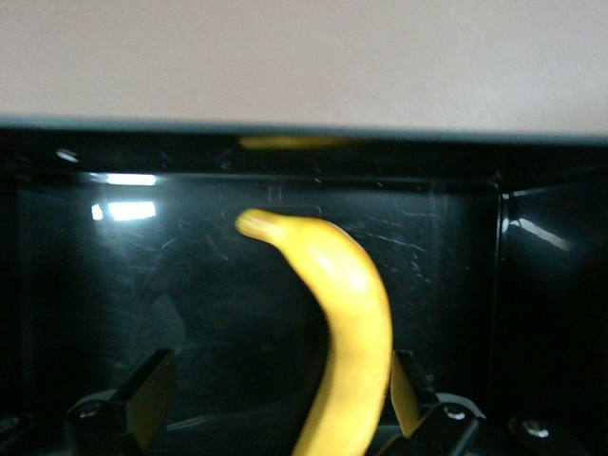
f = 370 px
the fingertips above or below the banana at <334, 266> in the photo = below
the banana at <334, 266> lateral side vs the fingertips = right
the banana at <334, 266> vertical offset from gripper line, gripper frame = up by 1.6 in
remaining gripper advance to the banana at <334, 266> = 1.5 in
